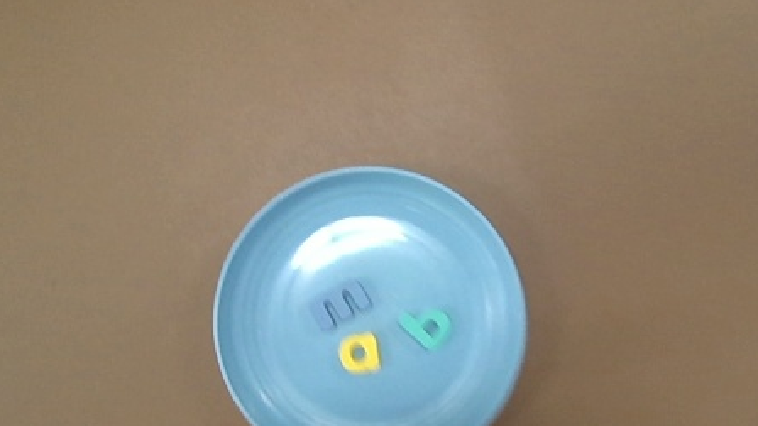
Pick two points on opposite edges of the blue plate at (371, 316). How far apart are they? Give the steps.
True size ~ 19.8 cm
Edge pixels: (214, 323), (525, 323)
Size in the image = 525 - 214 = 311 px
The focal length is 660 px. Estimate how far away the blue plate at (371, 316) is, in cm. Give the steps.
Depth = focal length * true size / size in the image = 660 * 19.8 / 311 = 42.0 cm
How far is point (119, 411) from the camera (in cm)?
43.5
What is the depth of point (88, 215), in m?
0.44
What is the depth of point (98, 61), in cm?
43.6
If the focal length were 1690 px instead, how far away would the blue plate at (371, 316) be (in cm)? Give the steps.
Depth = focal length * true size / size in the image = 1690 * 19.8 / 311 = 107.6 cm
